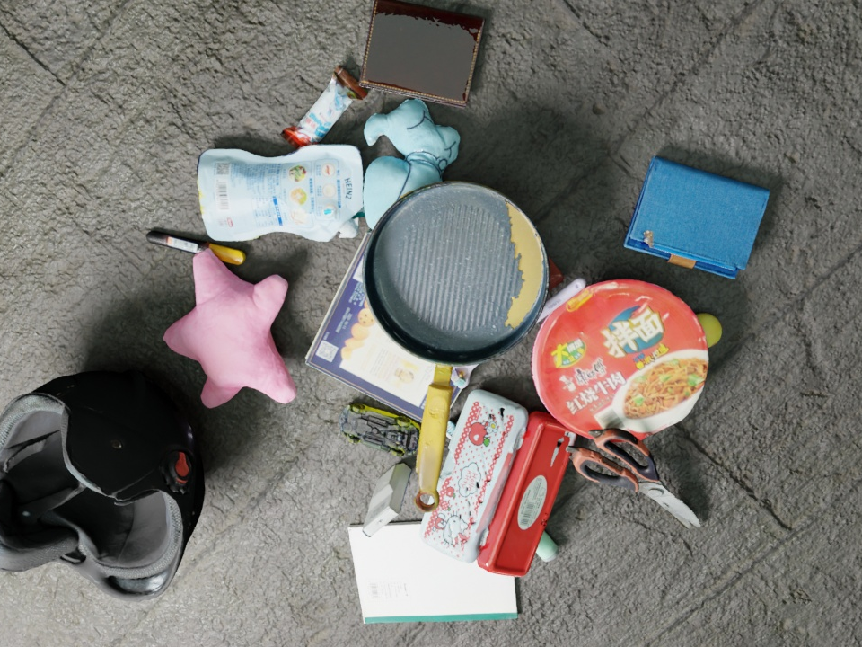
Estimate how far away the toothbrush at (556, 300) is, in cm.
91.6
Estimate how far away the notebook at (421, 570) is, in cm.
107.9
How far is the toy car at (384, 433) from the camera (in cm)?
101.9
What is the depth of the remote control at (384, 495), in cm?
99.2
